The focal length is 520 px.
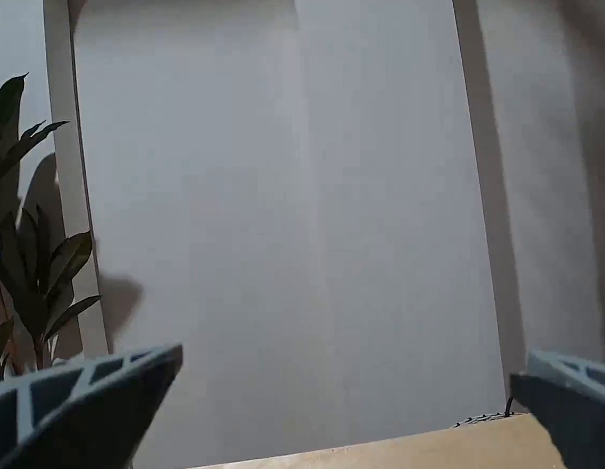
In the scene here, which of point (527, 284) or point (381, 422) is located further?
point (527, 284)

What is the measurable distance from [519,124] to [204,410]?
4.893ft

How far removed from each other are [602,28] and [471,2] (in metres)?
0.52

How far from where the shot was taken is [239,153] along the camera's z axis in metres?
1.77

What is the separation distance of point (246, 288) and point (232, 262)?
0.327 ft

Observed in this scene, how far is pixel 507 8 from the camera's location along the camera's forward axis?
174.4 cm

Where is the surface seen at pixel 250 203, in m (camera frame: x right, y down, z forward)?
(-0.182, -0.101, 1.776)

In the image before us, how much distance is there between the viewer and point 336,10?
1.56 m

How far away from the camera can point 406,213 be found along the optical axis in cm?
158.7

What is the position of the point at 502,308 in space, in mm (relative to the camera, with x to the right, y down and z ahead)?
(700, 269, 1775)

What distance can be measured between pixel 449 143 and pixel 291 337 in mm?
836

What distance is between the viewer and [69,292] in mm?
1588

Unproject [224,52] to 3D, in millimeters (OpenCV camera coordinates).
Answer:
(-276, -619, 1757)

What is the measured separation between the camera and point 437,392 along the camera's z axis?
161.4 centimetres

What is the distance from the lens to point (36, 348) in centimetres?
155.4

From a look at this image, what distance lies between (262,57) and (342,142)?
450 millimetres

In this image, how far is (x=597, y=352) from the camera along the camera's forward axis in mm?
1778

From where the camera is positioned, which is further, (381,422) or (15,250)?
(381,422)

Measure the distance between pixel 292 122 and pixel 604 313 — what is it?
52.08 inches

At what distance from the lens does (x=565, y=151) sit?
5.763ft

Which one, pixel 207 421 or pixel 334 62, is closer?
pixel 334 62

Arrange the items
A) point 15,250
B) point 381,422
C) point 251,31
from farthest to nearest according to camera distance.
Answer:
1. point 251,31
2. point 381,422
3. point 15,250

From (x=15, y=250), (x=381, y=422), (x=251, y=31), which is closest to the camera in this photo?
(x=15, y=250)
